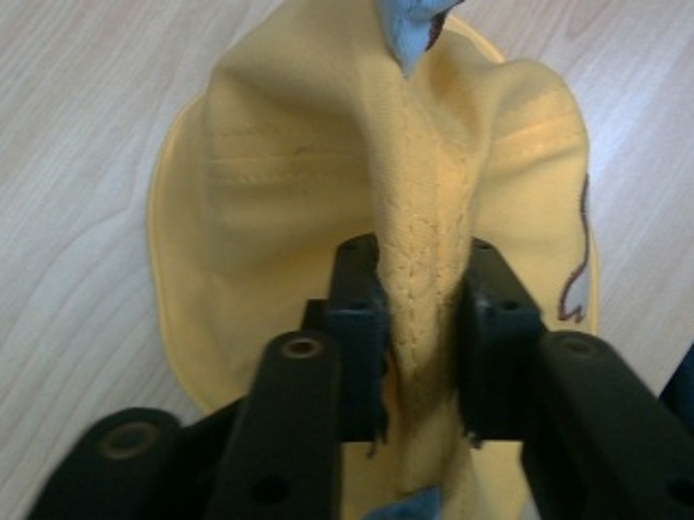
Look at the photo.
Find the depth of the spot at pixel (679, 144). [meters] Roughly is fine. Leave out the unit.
0.21
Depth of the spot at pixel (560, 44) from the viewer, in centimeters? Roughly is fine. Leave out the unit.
21
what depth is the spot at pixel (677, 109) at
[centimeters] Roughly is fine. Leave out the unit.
21
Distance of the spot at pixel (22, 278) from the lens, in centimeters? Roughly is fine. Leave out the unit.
20
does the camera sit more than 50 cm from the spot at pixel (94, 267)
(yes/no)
no
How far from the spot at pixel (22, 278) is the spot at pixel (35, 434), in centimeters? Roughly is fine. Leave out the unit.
7
